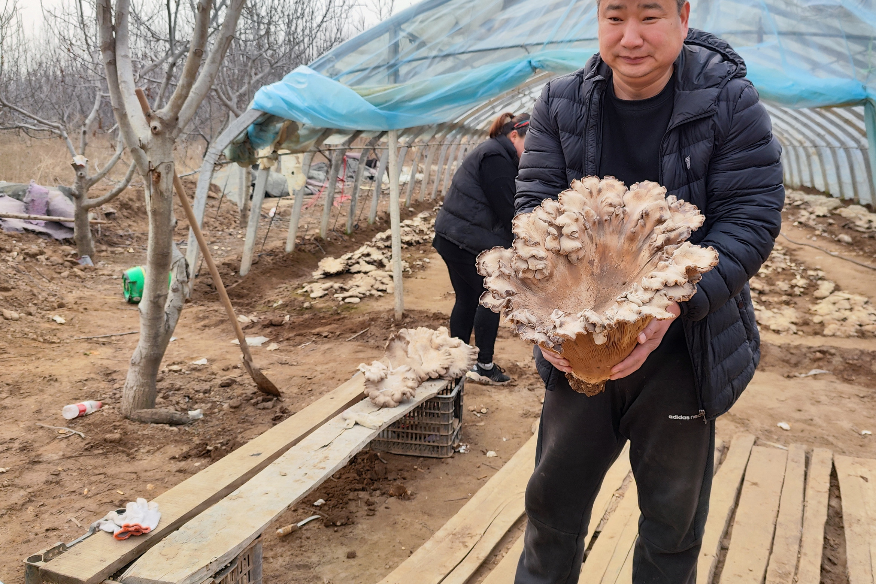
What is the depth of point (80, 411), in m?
3.72
